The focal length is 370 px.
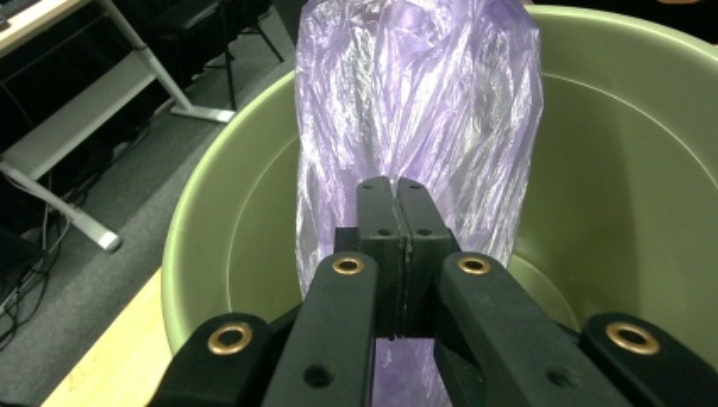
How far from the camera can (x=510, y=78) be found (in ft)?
0.44

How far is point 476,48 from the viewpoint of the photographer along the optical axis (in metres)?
0.14

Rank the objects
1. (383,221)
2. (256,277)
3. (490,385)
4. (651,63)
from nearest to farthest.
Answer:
(490,385)
(383,221)
(651,63)
(256,277)

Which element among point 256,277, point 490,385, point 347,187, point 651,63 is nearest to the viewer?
point 490,385

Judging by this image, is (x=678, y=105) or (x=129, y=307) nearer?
(x=678, y=105)

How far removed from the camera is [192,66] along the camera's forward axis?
2050 millimetres

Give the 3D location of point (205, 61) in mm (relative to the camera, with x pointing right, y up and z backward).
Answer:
(-883, 816, -2108)

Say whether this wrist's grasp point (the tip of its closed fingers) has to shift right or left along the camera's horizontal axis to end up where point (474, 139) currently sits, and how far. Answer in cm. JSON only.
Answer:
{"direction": "right", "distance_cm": 2.9}

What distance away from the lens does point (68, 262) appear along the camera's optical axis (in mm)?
1497

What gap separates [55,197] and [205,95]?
2.828 feet

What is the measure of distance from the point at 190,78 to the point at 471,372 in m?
2.33

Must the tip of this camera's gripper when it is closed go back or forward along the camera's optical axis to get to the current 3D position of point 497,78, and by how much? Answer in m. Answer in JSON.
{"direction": "forward", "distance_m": 0.021}

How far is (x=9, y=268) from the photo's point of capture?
4.457 feet

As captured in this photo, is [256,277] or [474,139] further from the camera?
[256,277]

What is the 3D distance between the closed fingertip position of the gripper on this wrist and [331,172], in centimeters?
2.7

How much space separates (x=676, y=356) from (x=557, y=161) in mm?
176

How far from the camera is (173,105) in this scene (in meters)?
2.05

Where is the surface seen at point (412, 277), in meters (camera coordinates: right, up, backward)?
(0.012, -0.017, -0.084)

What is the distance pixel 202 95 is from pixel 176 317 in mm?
2159

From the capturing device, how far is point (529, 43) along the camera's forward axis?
14.2cm

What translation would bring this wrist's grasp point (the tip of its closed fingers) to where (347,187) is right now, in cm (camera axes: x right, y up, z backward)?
(-1.3, 1.3, -0.6)

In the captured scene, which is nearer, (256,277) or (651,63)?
(651,63)

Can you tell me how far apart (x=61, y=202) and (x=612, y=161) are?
195.6 cm

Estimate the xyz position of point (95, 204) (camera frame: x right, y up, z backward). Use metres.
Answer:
(-1.227, -0.004, -1.700)

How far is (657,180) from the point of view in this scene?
154 mm

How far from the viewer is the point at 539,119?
0.412ft

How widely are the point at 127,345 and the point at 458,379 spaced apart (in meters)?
0.41
